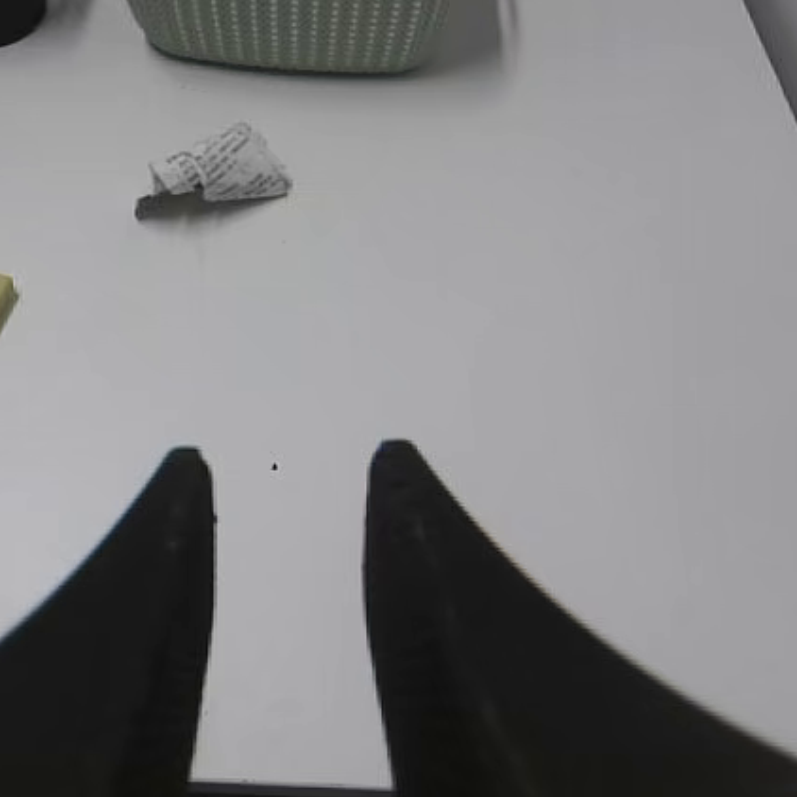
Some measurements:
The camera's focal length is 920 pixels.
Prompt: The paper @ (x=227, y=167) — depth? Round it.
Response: 0.44 metres.

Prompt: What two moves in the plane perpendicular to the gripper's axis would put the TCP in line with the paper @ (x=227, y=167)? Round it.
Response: 0.03 metres to the left, then 0.04 metres down.

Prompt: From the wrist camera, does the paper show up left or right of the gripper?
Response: Left.

